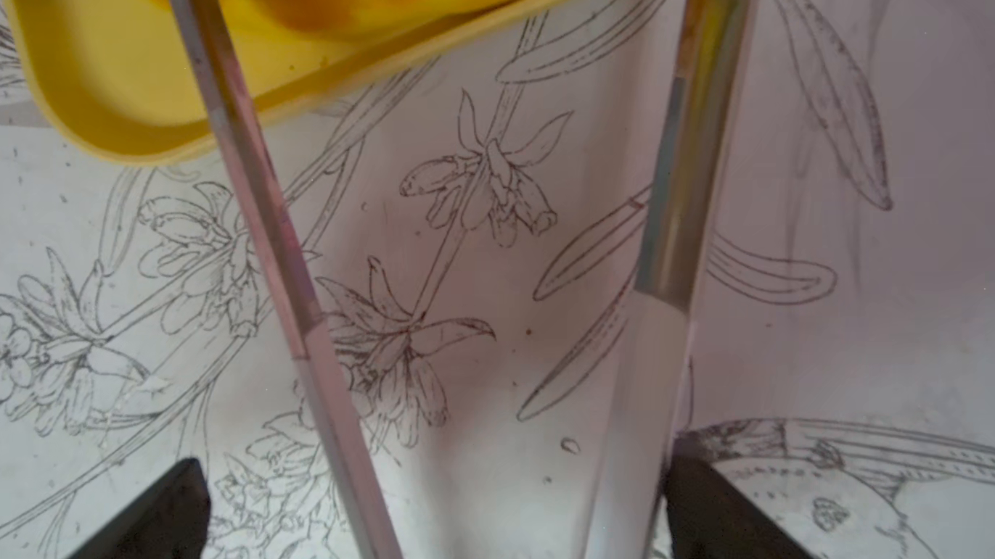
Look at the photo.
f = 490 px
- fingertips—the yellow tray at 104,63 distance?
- 13.3 cm from the fingertips.
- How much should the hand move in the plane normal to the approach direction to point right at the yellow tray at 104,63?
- Move 9.3 cm left and 6.2 cm up.
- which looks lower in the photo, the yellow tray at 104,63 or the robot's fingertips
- In the photo, the robot's fingertips appear lower than the yellow tray at 104,63.
